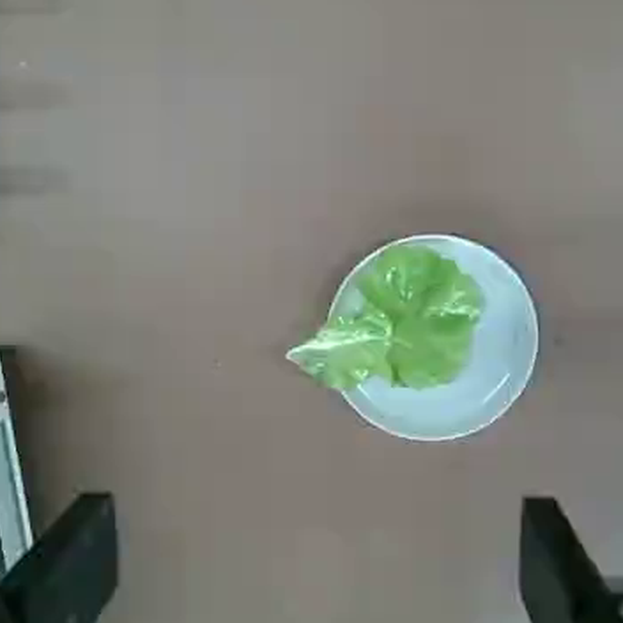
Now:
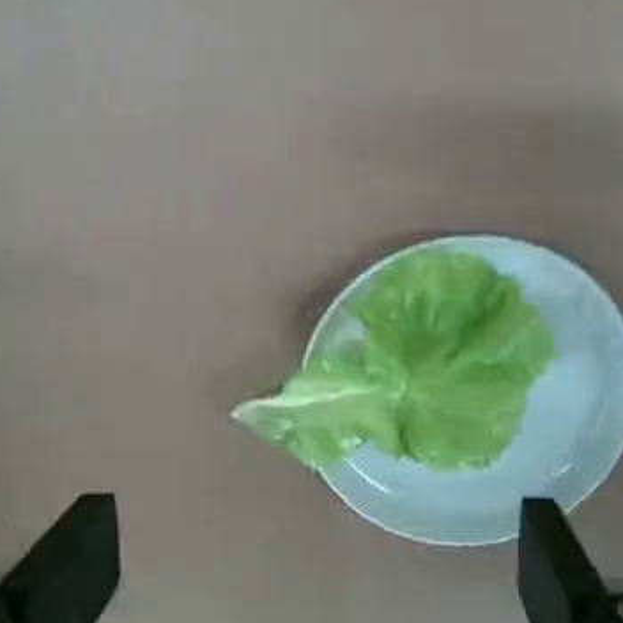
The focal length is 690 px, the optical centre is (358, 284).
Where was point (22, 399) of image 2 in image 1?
[153, 361]
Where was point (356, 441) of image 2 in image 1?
[365, 373]
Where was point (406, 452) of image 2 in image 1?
[397, 379]
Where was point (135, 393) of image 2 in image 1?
[224, 352]
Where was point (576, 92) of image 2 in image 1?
[477, 148]
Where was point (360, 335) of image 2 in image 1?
[361, 300]
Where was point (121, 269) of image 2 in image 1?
[215, 273]
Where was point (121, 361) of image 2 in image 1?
[215, 332]
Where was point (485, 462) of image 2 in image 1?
[448, 382]
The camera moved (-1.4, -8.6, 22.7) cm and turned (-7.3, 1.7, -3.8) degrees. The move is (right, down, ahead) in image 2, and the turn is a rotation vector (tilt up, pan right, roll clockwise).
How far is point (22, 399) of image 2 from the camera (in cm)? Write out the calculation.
In image 1: (153, 361)
Lens distortion: small
With the camera's turn undone = (153, 361) rotated by (7.3, -1.7, 3.8) degrees = (130, 259)
Shift in y = 259 - 399 = -140 px
Pixels from centre = 259 - 284 = -25 px
Depth = (focal length × move down - pixels from centre × move ahead) / shift = (690 × (-8.6) - (-25) × 22.7) / (-140) = (-5934 - (-567.5)) / (-140) = -5366.5 / (-140) = 38.3 cm
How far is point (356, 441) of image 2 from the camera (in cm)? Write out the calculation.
In image 1: (365, 373)
Lens distortion: small
With the camera's turn undone = (365, 373) rotated by (7.3, -1.7, 3.8) degrees = (342, 284)
Shift in y = 284 - 441 = -157 px
Pixels from centre = 284 - 284 = 0 px
Depth = (focal length × move down - pixels from centre × move ahead) / shift = (690 × (-8.6) - 0 × 22.7) / (-157) = (-5934 - 0) / (-157) = -5934 / (-157) = 37.8 cm
